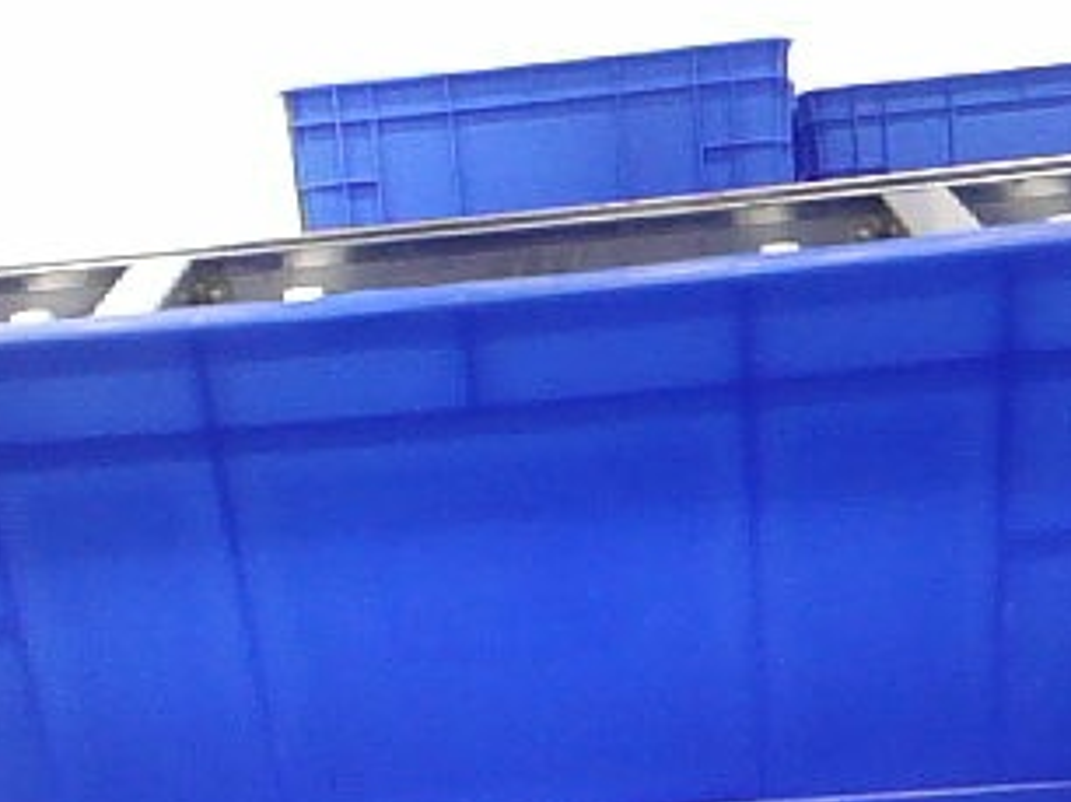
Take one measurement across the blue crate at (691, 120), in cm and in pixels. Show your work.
True span ~ 42.7 cm
Edge pixels: (295, 162), (789, 110)
Span in the image = sqrt((789 - 295)**2 + (162 - 110)**2) = 497 px
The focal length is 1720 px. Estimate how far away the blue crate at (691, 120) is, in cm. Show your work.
Distance = focal length * true span / span in the image = 1720 * 42.7 / 497 = 147.8 cm
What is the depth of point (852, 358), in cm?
43.4
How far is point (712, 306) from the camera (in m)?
0.43
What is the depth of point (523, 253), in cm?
112.0
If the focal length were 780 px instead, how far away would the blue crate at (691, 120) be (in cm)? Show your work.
Distance = focal length * true span / span in the image = 780 * 42.7 / 497 = 67.0 cm
